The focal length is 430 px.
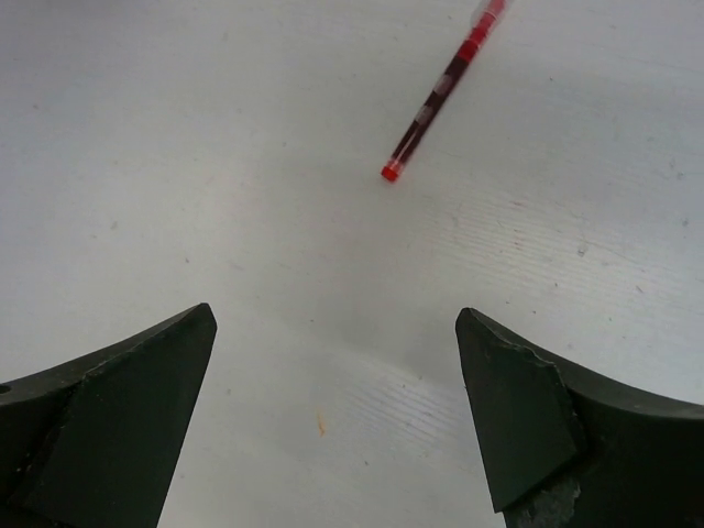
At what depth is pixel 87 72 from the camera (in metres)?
0.318

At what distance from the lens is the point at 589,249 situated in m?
0.216

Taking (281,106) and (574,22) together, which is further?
(281,106)

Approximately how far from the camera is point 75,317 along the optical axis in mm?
310

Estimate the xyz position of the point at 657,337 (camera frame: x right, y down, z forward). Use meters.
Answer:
(0.147, 0.032, 0.205)

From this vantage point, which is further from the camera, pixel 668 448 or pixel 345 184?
pixel 345 184

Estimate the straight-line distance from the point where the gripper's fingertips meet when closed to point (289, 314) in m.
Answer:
0.117

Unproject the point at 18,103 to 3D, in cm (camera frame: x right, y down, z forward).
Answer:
(-26.5, -13.2, 33.8)

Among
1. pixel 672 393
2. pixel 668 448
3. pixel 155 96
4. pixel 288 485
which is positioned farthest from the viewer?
pixel 155 96

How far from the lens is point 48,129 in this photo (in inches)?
12.87

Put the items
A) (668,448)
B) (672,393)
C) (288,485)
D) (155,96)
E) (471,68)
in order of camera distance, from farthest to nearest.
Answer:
(155,96) > (288,485) > (471,68) > (672,393) > (668,448)

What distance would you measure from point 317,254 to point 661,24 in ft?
0.695

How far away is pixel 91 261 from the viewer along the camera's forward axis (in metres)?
0.309

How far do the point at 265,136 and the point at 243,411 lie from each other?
173 mm

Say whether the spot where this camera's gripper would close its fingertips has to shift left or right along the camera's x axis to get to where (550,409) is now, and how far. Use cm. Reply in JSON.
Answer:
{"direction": "right", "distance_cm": 4.4}

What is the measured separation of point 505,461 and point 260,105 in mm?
247

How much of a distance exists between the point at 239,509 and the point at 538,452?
0.774ft

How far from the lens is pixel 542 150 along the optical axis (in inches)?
8.82

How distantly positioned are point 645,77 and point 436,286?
14.7 centimetres

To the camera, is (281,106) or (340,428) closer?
(340,428)

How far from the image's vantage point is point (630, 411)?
6.4 centimetres

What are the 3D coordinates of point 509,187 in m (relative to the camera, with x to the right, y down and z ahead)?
(0.084, -0.044, 0.228)

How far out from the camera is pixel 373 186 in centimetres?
25.0

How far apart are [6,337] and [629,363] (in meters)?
0.422

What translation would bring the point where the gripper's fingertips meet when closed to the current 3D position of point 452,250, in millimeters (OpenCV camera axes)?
(61, -28, 86)

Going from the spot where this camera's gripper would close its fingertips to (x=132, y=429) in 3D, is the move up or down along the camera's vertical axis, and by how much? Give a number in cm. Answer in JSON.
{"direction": "down", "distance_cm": 1.9}

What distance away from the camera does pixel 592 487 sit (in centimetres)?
6.8
